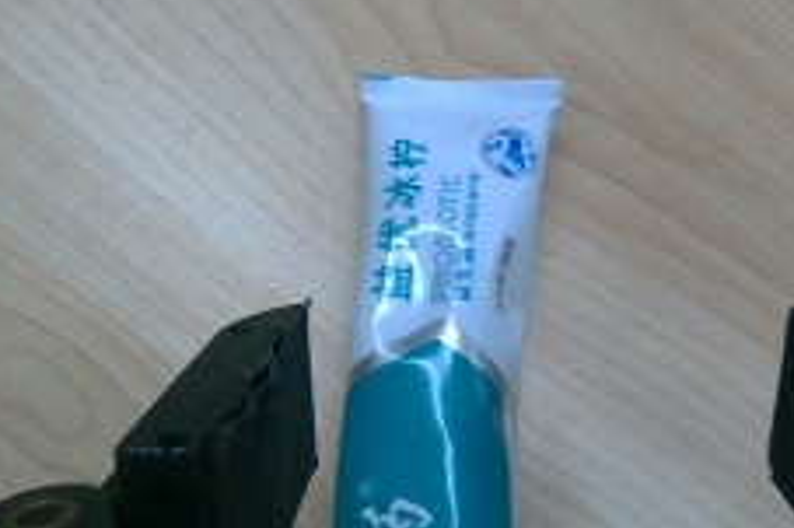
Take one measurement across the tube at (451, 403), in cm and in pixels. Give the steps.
Physical size ≈ 3.2 cm
Opposite edges: (348, 397), (512, 408)
Size in pixels = √((512 − 348)² + (408 − 397)²) = 164 px
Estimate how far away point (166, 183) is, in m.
0.171
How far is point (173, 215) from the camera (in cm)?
16.9
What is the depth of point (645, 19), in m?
0.199
